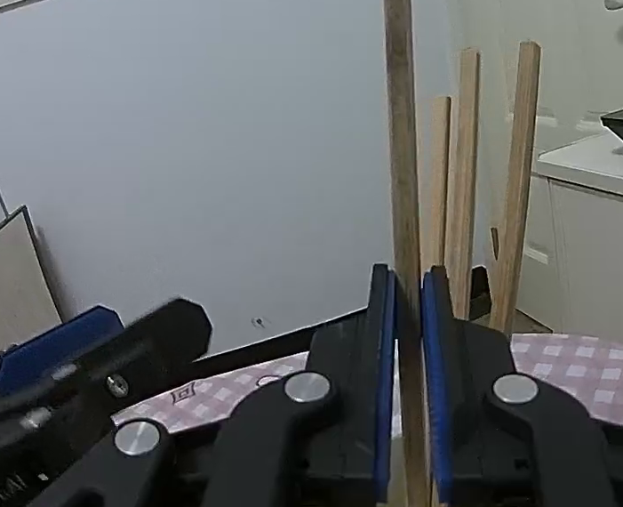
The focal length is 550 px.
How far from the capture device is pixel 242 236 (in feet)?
5.284

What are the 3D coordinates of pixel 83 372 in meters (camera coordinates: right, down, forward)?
(-0.057, 0.031, 0.126)

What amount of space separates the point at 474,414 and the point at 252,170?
1515mm

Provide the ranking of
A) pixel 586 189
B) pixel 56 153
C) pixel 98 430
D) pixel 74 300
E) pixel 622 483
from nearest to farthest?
pixel 622 483, pixel 98 430, pixel 586 189, pixel 56 153, pixel 74 300

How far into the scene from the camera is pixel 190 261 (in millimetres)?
1600

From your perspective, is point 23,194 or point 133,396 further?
point 23,194

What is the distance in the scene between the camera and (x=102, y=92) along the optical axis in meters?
1.409

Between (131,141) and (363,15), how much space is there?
0.760m

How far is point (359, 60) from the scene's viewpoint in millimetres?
1518

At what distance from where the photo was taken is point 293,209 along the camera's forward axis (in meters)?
1.618

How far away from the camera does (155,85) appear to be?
1.434m

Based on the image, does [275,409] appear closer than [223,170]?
Yes

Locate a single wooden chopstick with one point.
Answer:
(402, 115)

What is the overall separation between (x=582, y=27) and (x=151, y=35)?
1115 mm

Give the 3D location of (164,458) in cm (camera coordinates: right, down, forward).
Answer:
(-2.2, 3.0, 7.3)

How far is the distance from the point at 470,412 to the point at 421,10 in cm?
163.4

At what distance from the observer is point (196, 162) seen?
4.982 feet

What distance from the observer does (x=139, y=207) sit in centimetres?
152.0
